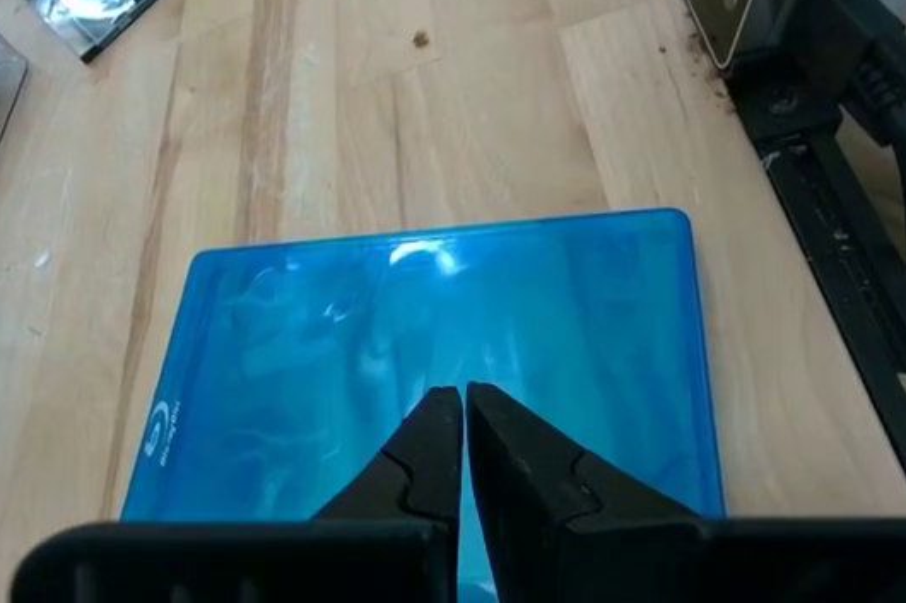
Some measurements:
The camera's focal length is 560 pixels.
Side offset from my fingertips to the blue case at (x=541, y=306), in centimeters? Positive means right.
+2.8
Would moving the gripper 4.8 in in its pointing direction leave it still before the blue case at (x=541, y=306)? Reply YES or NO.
NO.
